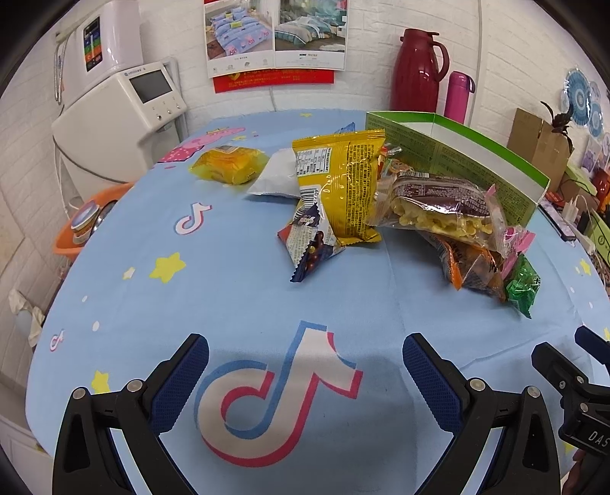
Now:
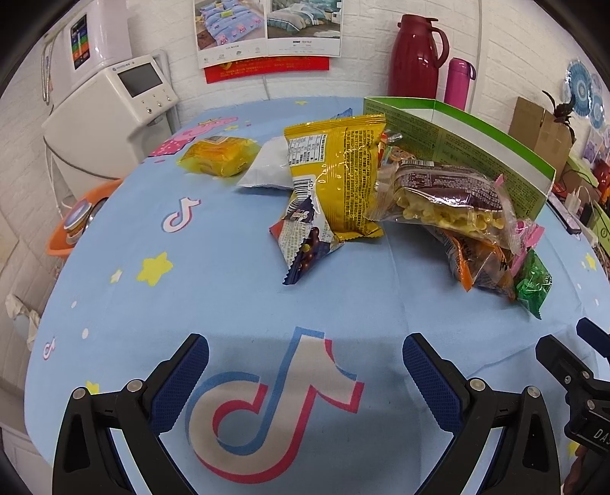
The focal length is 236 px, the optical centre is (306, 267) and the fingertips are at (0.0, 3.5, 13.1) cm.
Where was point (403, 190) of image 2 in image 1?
[398, 199]
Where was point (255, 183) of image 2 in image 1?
[264, 191]
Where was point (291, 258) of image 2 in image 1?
[298, 258]
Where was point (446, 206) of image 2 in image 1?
[437, 213]
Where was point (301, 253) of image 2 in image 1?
[307, 253]
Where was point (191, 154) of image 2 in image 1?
[202, 162]
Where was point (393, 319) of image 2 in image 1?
[389, 316]
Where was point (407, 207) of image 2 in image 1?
[403, 215]
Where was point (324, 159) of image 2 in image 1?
[329, 171]
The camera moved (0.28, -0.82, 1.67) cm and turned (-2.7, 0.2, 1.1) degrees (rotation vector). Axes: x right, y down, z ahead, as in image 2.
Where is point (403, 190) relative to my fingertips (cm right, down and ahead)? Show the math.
Match in image 1: (398, 199)
Lens distortion: too large to triangulate
Depth ≈ 13.7 cm
Right of the camera ≈ 6.3 cm
Down from the camera ≈ -5.0 cm
Offset = (right, down, depth) - fingertips = (6.3, -5.0, 13.7) - (0.0, 3.5, 13.1) = (6.3, -8.5, 0.6) cm
Between the fingers? no
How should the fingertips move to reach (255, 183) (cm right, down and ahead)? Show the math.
Match in image 1: (264, 191)
Lens distortion: small
Corrected for the turn = (264, 191) rotated by (2.7, -0.2, -1.1) degrees = (261, 179)
Parallax in x = 261 - 255 = 6 px, too small to triangulate
Depth ≈ 22.3 cm
Right of the camera ≈ -5.1 cm
Down from the camera ≈ -8.5 cm
Offset = (right, down, depth) - fingertips = (-5.1, -8.5, 22.3) - (0.0, 3.5, 13.1) = (-5.1, -12.0, 9.2) cm
Between the fingers? no
